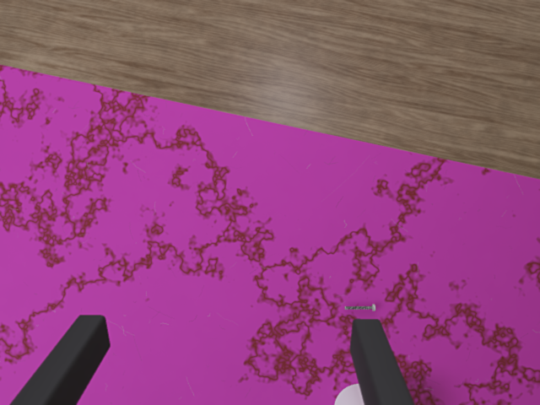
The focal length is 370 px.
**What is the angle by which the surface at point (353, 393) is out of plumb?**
0°

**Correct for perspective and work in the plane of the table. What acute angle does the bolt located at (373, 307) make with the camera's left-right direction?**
1°

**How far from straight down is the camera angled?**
3°

